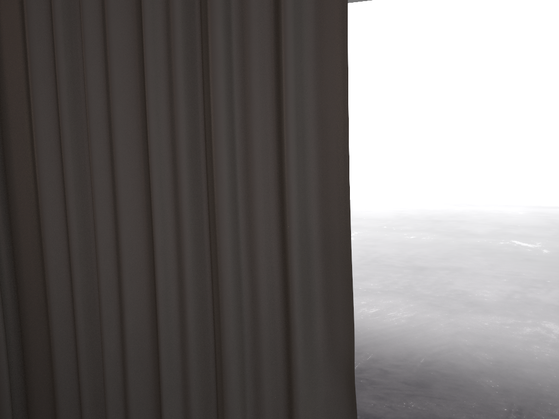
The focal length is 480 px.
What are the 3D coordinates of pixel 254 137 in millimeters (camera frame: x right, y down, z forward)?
(-35, -67, 678)

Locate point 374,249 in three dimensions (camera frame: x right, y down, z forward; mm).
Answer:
(849, 571, 4310)

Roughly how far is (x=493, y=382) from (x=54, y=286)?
6.00 feet

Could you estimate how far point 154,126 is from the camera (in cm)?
73

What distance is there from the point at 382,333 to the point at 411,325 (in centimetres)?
20

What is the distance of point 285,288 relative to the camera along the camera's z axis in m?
0.69

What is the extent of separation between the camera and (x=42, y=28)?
80 centimetres

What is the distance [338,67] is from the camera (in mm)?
607

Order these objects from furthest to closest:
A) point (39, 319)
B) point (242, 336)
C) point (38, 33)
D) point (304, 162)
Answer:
point (39, 319)
point (38, 33)
point (242, 336)
point (304, 162)

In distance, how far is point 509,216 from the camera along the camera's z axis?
5.88 metres

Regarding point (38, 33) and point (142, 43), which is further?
point (38, 33)

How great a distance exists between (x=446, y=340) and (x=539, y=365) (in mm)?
421

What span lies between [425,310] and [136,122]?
2.46m

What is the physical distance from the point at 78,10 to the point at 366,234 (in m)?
4.42

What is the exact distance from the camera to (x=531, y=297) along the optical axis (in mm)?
2995

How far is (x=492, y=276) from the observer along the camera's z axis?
11.3 feet

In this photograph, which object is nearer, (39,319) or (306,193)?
(306,193)

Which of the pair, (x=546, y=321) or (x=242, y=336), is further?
(x=546, y=321)

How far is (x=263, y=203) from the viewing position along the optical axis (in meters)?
0.69

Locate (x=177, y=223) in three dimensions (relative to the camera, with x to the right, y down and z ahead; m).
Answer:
(-0.16, 0.06, 0.74)

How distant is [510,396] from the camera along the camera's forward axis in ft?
6.17

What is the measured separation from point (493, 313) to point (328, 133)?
99.6 inches

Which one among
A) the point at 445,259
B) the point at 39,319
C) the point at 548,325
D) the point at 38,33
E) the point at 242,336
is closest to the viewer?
the point at 242,336
